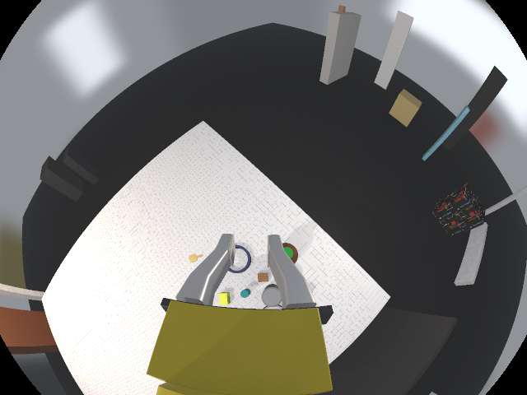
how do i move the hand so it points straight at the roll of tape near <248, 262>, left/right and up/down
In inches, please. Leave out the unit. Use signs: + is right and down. -1.6, 13.4
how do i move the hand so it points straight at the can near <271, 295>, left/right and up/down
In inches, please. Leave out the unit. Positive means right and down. 1.1, 12.2
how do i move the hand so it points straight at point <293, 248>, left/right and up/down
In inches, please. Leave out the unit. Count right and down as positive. 3.4, 9.1
